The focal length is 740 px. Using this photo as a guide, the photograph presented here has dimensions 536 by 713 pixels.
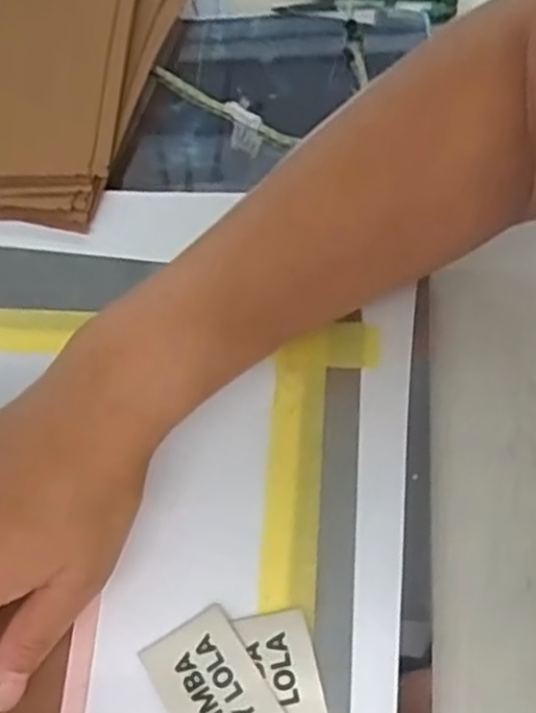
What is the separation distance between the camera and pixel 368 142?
30.3 centimetres

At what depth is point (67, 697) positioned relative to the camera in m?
0.28

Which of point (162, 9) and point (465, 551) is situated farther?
point (162, 9)

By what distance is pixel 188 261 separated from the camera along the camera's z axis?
296 millimetres

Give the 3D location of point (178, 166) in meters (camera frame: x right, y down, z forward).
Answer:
(-0.050, -0.098, 0.421)

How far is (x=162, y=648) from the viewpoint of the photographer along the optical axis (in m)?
0.30

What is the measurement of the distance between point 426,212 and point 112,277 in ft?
0.53

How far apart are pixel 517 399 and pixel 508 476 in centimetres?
3.9

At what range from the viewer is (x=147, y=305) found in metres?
0.29

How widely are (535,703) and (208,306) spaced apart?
21.2 cm

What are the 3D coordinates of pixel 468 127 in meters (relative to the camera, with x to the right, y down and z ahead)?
(0.074, -0.082, 0.306)

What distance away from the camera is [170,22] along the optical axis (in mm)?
461

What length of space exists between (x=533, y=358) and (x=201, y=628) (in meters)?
0.21

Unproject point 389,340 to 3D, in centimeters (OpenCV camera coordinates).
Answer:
(5.7, -0.5, 36.5)

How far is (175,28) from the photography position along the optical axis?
0.46 m

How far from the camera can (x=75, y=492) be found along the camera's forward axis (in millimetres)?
270

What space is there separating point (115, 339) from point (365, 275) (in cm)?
11.0

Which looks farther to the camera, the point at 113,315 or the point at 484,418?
the point at 484,418

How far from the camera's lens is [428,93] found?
1.013 feet

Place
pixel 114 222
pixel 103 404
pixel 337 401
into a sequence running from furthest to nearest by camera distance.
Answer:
pixel 114 222 > pixel 337 401 > pixel 103 404

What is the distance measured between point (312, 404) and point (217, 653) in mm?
123

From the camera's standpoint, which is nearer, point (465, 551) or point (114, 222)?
point (465, 551)

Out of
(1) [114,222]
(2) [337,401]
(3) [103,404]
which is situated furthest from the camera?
(1) [114,222]
